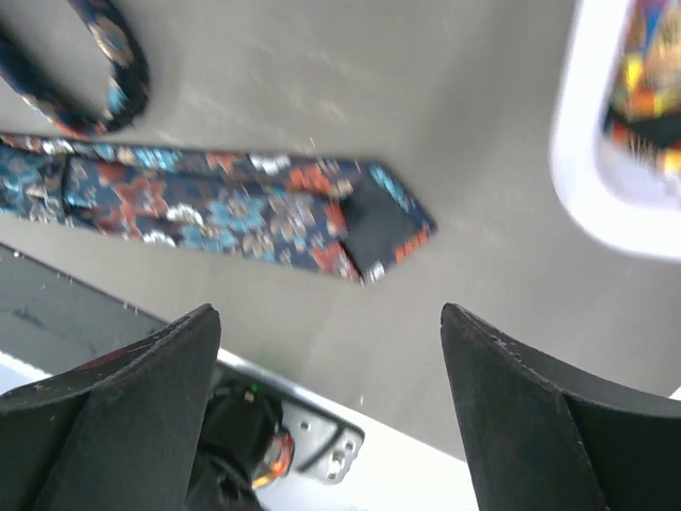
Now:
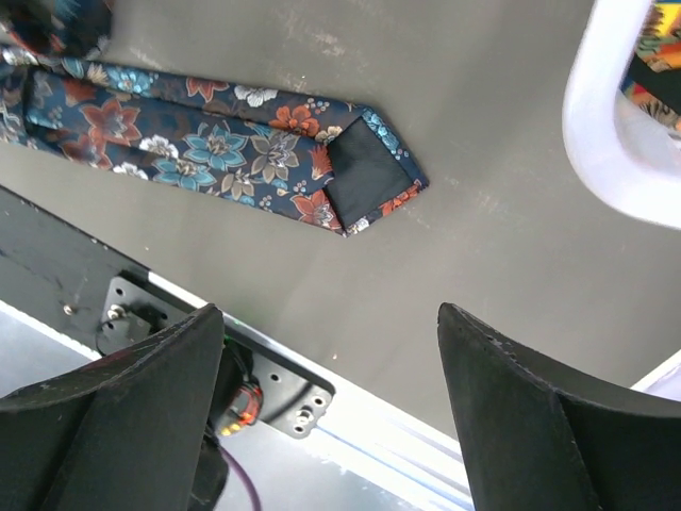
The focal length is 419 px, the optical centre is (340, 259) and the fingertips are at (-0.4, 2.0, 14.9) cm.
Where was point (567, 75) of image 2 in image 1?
[549, 120]
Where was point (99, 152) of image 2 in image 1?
[130, 225]
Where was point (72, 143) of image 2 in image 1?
[105, 218]
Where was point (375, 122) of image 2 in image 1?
[381, 177]
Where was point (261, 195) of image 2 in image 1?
[281, 252]
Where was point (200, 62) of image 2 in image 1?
[218, 137]
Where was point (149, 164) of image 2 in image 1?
[176, 232]
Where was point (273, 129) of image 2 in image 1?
[289, 191]
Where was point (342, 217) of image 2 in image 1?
[358, 266]
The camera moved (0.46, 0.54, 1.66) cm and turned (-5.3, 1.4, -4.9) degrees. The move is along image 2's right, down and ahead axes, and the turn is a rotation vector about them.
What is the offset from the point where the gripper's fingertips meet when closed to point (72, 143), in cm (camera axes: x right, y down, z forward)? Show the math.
Same point in image 1: (105, 218)
Lens distortion: small
Without the rotation = (105, 218) rotated by (5.3, -1.4, 4.9) degrees = (94, 156)
Disparity in x = 94 - 72 = 22 px
Pixels from centre = 94 - 340 = -246 px
Depth = (focal length * move right - pixels from centre * move ahead) / disparity = (419 * 0.46 - (-246) * 1.66) / 22 = (192.74 - (-408.36)) / 22 = 601.1 / 22 = 27.3 cm
Right of the camera: about -17.7 cm
Down from the camera: about -7.7 cm
From the fingertips = (right, down, depth) - fingertips = (-17.7, -7.7, 27.3) - (-0.4, 2.0, 14.9) = (-17.3, -9.7, 12.4) cm
Between the fingers? no
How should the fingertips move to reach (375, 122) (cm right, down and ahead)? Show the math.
Same point in image 1: (381, 177)
Lens distortion: small
Without the rotation = (381, 177) rotated by (5.3, -1.4, 4.9) degrees = (380, 140)
Disparity in y = 140 - 122 = 18 px
Pixels from centre = 140 - 259 = -119 px
Depth = (focal length * move down - pixels from centre * move ahead) / disparity = (419 * 0.54 - (-119) * 1.66) / 18 = (226.26 - (-197.54)) / 18 = 423.8 / 18 = 23.5 cm
Right of the camera = (x - centre x) * depth / focal length = (375 - 340) * 23.5 / 419 = 2.0 cm
Down from the camera = (y - centre y) * depth / focal length = (122 - 259) * 23.5 / 419 = -7.7 cm
From the fingertips = (right, down, depth) - fingertips = (2.0, -7.7, 23.5) - (-0.4, 2.0, 14.9) = (2.4, -9.7, 8.6) cm
Between the fingers? no
